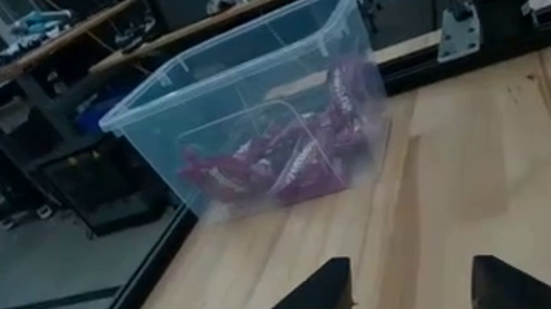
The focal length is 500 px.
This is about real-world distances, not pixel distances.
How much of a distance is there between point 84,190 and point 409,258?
288.4 cm

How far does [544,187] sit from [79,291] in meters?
2.63

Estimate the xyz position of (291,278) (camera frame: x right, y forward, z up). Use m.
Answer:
(0.014, 0.402, -0.101)

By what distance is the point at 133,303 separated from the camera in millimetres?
484

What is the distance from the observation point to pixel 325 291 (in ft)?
0.28

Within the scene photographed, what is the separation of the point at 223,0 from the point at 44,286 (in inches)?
70.84

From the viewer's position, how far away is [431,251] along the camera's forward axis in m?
0.34

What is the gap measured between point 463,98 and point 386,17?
10.221ft

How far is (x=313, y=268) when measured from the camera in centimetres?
40.0

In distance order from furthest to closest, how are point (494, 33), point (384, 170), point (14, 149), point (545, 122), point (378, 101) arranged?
point (14, 149) → point (494, 33) → point (378, 101) → point (384, 170) → point (545, 122)

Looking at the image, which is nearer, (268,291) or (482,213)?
(482,213)

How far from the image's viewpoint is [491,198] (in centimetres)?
35.7

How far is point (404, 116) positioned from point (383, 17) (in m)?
3.11

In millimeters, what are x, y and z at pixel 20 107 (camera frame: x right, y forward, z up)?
(-1657, 3653, 301)

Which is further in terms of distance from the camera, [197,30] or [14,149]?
[14,149]

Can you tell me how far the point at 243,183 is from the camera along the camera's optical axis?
1.665 ft

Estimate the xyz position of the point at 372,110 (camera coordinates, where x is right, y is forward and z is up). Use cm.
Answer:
(9.5, 48.4, 4.3)

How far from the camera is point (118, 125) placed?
0.49m

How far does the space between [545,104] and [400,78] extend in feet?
0.65

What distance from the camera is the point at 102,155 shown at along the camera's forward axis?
279.4cm

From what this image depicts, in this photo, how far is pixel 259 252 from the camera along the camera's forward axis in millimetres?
459

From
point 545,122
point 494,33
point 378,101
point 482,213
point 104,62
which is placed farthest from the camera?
point 104,62

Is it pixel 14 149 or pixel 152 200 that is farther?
pixel 14 149
